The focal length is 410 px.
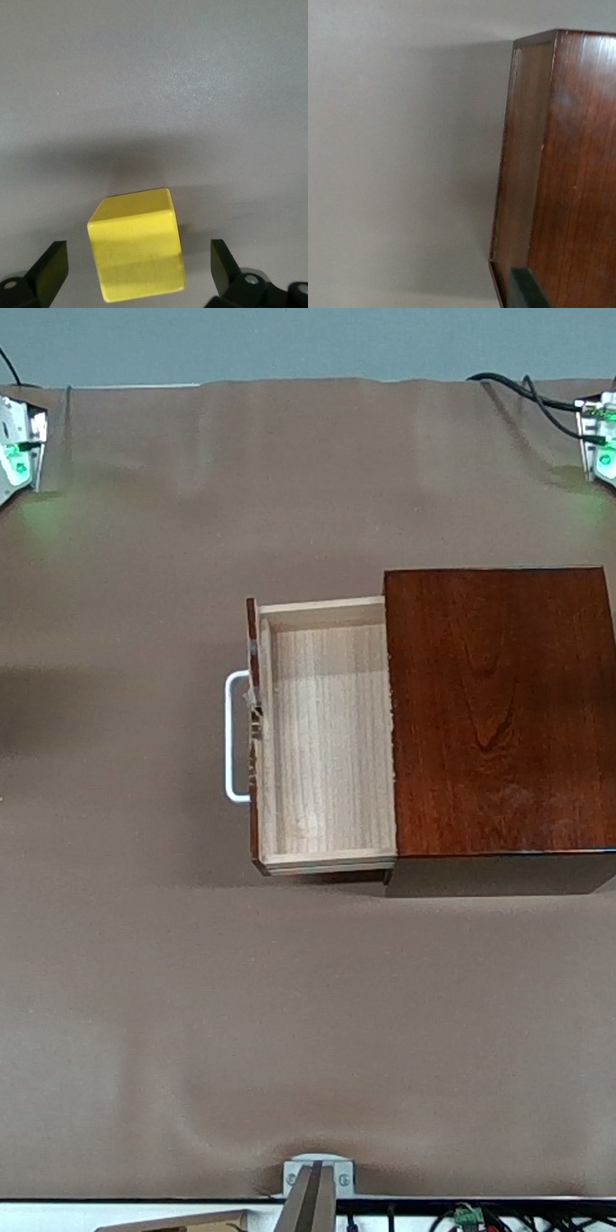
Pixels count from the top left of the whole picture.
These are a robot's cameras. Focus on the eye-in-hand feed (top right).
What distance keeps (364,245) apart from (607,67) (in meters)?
0.444

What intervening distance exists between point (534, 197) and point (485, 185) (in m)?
0.214

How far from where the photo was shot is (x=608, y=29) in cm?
60.6

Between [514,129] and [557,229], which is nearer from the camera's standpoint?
[557,229]

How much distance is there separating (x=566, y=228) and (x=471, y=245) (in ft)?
0.827

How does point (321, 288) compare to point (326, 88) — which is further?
point (321, 288)

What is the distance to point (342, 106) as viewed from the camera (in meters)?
0.603

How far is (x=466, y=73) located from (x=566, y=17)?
0.161 meters

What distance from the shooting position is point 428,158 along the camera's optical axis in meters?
0.628

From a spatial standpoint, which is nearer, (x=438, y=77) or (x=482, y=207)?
(x=438, y=77)

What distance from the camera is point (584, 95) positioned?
410 mm

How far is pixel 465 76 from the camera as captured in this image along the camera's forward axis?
60.5cm

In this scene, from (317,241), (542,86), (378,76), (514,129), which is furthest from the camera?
(317,241)

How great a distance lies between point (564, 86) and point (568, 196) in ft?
0.360

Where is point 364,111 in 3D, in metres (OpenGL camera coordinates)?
(-0.146, 0.064, -0.607)

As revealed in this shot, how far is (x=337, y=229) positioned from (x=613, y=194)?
1.356ft

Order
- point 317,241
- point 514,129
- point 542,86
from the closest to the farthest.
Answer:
1. point 542,86
2. point 514,129
3. point 317,241

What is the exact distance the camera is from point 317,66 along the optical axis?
588 millimetres

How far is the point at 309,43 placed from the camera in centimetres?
58.0

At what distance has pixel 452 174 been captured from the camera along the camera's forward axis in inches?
25.02

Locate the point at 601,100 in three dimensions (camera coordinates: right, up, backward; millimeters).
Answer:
(133, 52, -412)

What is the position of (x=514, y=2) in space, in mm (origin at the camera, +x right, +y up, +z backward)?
(73, 215, -588)

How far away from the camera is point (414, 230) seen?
0.651 meters
